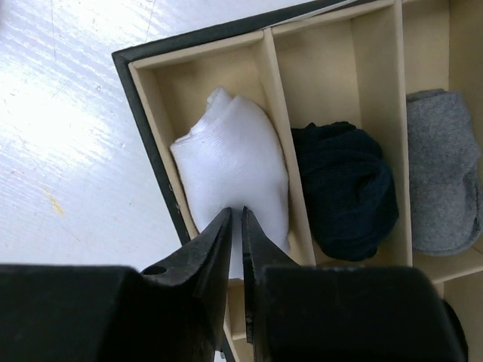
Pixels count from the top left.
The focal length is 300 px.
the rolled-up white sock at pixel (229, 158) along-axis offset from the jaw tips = 0.008m.
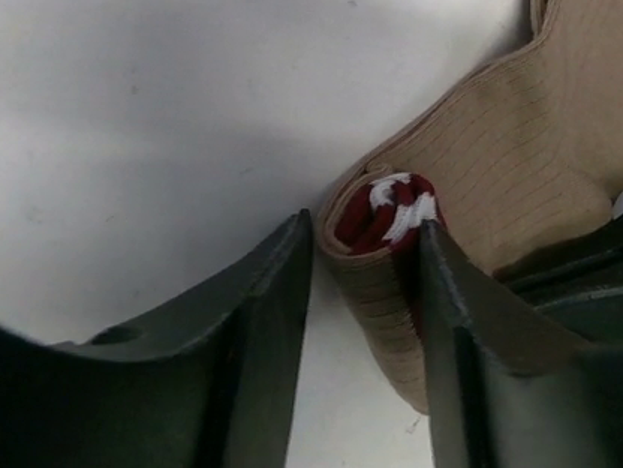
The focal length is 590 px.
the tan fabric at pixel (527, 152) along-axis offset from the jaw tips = 0.037m.
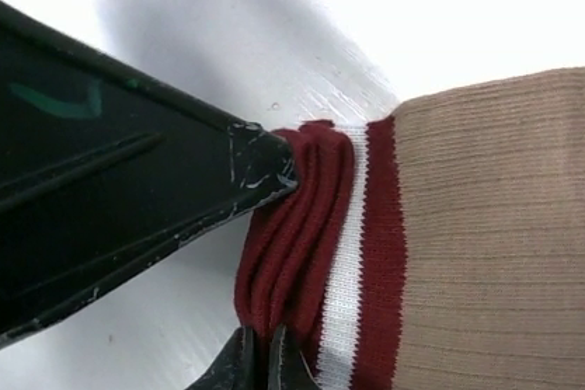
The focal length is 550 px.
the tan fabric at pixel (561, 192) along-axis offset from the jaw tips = 0.009m.
